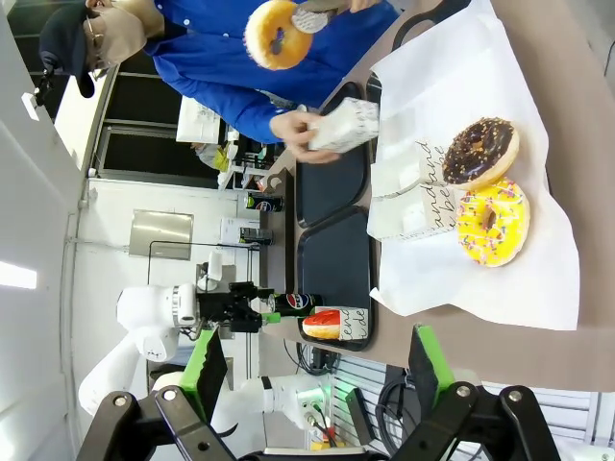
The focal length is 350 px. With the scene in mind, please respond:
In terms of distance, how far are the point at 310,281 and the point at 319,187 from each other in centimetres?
22.4

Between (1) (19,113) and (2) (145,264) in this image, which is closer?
(1) (19,113)

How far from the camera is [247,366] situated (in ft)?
13.418

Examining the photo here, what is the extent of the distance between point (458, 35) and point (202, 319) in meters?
0.667

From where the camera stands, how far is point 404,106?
506 mm

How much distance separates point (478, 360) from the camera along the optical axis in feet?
1.181

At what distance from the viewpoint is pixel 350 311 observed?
591 millimetres

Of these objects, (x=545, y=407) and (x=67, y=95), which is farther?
(x=67, y=95)

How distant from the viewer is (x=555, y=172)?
0.930 ft

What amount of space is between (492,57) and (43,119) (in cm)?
365.0

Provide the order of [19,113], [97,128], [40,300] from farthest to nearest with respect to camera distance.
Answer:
1. [97,128]
2. [40,300]
3. [19,113]

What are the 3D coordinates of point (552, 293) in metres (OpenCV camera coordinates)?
(0.216, 0.050, 0.252)

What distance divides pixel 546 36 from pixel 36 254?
12.420 feet

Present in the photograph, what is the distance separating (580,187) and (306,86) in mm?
686

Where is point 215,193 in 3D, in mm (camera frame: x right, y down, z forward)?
(-1217, -577, 4447)

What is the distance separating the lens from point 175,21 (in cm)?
63.2

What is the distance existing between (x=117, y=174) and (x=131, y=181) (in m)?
0.214

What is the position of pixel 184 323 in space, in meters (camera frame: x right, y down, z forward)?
(-0.245, 0.170, 0.644)

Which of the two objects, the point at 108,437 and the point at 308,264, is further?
the point at 308,264

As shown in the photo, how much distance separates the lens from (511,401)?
81 mm

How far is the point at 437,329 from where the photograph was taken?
429mm

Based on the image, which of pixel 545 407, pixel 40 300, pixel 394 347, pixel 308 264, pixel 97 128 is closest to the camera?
pixel 545 407

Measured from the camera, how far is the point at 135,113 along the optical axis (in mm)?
4132
